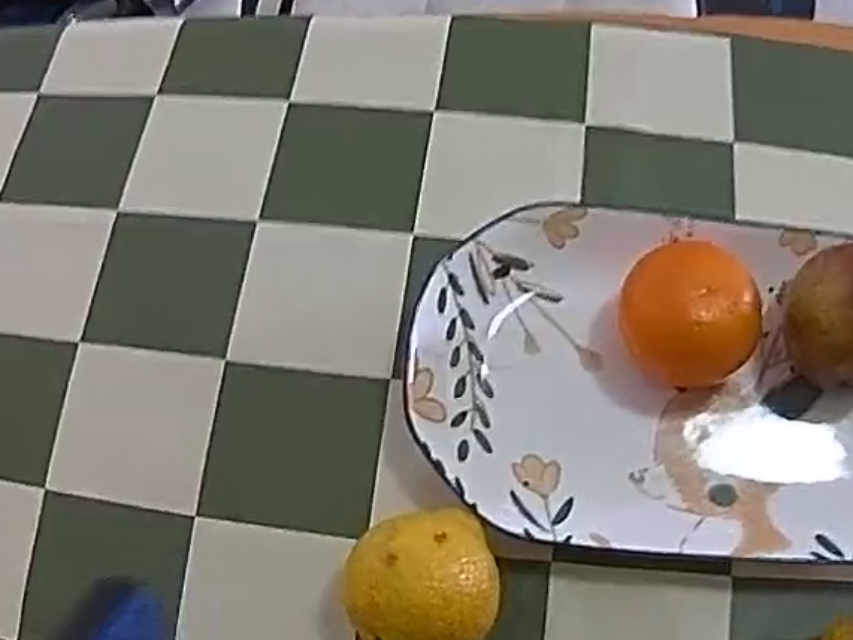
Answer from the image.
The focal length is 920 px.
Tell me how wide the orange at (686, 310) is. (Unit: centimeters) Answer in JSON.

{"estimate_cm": 6.2}

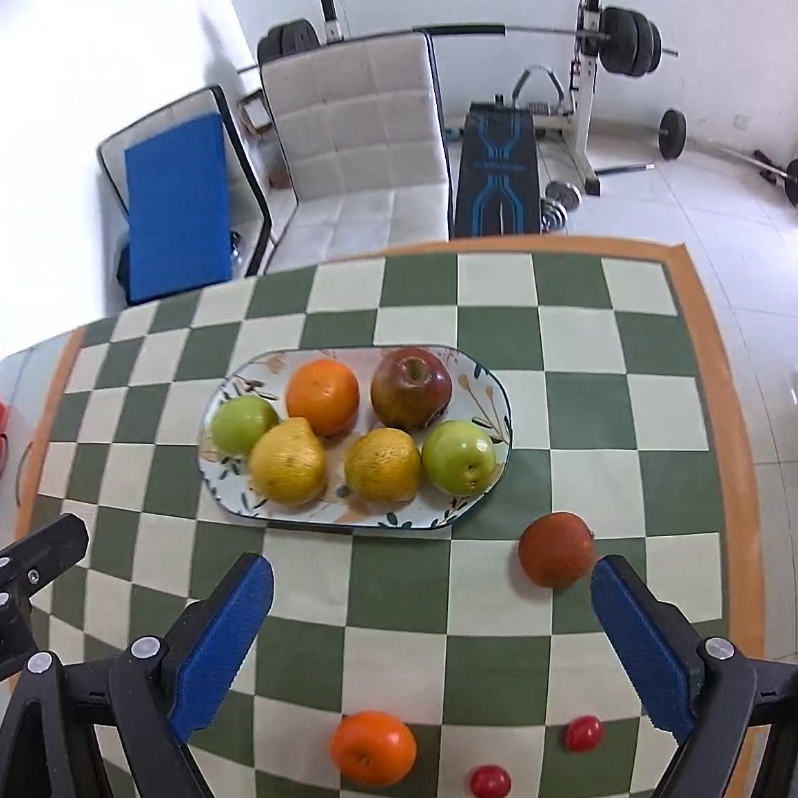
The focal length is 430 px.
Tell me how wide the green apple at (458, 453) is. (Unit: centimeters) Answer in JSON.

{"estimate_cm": 5.1}

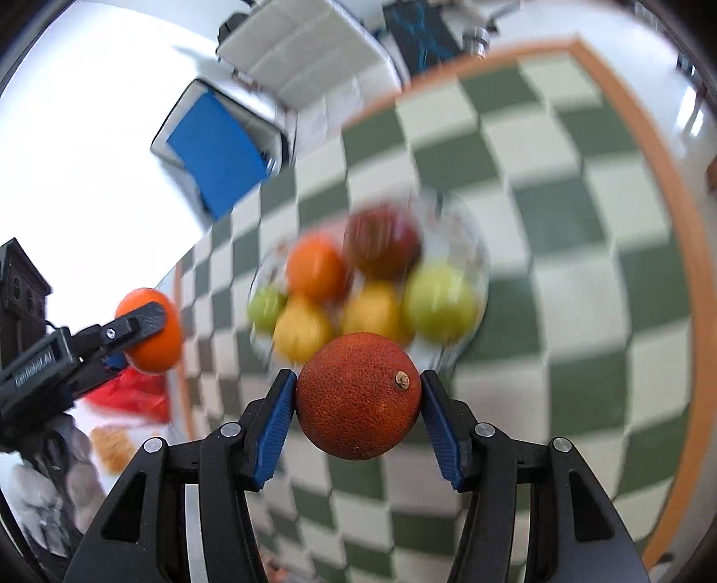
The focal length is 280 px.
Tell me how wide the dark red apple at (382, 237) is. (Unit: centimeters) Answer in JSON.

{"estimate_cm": 5.8}

